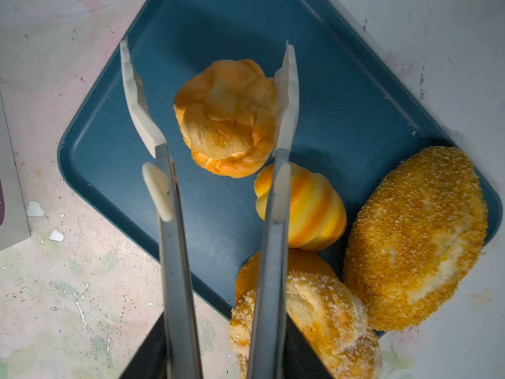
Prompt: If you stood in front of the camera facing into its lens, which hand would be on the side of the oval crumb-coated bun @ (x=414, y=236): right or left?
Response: Left.

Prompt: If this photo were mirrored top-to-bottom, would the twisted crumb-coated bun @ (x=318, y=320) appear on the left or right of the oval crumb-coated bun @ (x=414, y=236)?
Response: Left.

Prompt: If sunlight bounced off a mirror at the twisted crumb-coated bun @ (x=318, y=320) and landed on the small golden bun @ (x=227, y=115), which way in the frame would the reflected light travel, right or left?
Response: Left.

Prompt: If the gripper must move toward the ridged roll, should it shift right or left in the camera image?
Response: Right.

